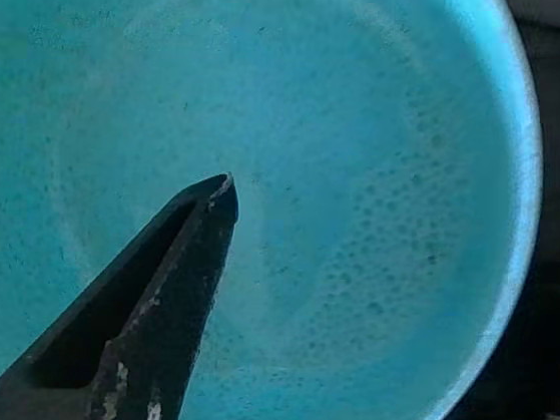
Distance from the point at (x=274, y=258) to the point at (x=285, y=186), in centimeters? 1.7
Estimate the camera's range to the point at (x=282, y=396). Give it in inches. 5.7
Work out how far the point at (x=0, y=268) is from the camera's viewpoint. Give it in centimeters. 14.1
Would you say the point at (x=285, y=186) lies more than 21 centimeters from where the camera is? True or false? False
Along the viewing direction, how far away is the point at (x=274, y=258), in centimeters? 15.3
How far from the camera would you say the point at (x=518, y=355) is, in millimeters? 149
